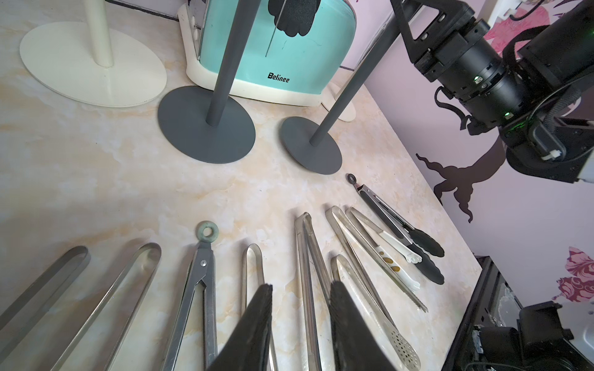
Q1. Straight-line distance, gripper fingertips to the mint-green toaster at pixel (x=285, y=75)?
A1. Roughly 0.353 meters.

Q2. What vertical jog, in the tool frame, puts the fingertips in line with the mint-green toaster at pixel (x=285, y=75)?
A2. Up 0.075 meters.

